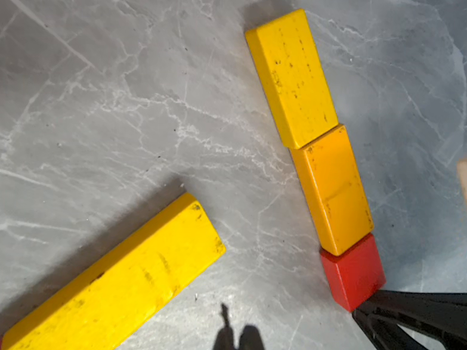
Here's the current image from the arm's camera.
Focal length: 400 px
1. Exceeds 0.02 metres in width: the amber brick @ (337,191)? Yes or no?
yes
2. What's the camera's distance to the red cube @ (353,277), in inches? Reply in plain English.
The distance from the camera to the red cube @ (353,277) is 8.8 inches.
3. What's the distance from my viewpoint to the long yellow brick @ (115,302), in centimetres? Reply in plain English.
Looking through the camera, the long yellow brick @ (115,302) is about 16.7 centimetres away.
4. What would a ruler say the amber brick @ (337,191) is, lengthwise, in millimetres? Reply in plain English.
The longest visible dimension of the amber brick @ (337,191) is 61 millimetres.
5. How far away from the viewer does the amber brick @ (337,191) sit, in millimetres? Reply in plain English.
The z-distance from the camera to the amber brick @ (337,191) is 212 millimetres.
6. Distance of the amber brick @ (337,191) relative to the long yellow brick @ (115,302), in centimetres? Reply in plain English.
The 3D distance between the long yellow brick @ (115,302) and the amber brick @ (337,191) comes to 11.8 centimetres.
